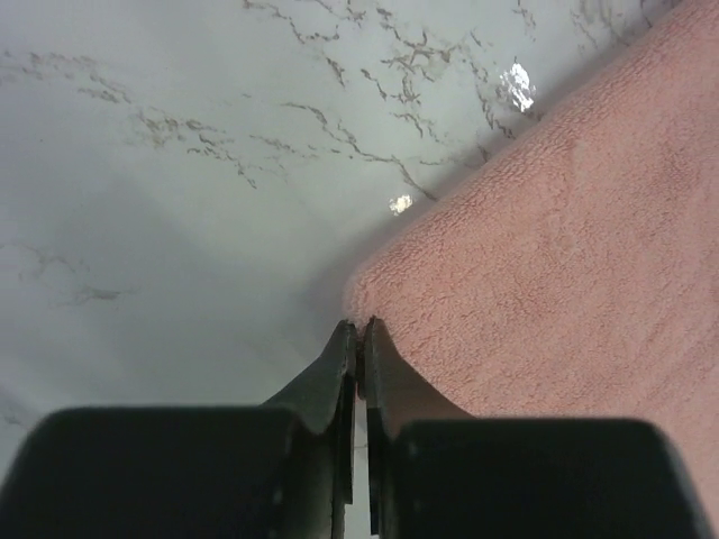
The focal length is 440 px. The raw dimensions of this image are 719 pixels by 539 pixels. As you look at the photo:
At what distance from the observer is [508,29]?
0.159 meters

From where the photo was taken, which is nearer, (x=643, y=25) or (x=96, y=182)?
(x=96, y=182)

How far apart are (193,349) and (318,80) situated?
10.0 cm

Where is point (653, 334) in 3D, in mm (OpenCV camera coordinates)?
(126, 28, 191)

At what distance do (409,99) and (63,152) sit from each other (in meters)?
0.111

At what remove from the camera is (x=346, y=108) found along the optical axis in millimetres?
149

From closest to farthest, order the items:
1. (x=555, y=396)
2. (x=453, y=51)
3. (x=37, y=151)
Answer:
1. (x=37, y=151)
2. (x=453, y=51)
3. (x=555, y=396)

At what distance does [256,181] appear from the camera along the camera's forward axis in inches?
5.74

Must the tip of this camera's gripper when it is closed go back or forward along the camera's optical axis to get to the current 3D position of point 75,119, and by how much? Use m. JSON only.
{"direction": "back", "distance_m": 0.020}

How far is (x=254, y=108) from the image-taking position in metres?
0.142

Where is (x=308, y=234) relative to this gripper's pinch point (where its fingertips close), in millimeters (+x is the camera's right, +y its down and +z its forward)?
(-18, -31, 4)

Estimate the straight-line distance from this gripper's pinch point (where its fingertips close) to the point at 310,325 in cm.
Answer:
2.1

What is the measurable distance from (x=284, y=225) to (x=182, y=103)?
4.9 centimetres

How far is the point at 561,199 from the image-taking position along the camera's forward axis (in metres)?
0.164

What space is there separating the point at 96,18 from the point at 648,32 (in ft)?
0.646

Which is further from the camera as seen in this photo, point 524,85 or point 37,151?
point 524,85

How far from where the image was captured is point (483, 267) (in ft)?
0.528

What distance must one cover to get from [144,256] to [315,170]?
0.062 meters

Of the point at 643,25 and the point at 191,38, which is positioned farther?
the point at 643,25

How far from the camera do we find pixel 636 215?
6.95 inches

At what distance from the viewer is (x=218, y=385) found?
155 millimetres

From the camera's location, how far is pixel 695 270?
192mm

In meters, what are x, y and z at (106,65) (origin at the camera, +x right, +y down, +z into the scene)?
(-0.077, -0.061, 0.129)

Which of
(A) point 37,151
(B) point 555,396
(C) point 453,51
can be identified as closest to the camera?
(A) point 37,151

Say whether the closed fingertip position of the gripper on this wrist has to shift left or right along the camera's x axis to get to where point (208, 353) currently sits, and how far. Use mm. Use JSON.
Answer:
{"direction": "left", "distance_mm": 53}

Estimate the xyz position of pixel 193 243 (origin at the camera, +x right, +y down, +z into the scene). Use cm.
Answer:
(-5.7, -0.9, 14.4)

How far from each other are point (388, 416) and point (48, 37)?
14.0 cm
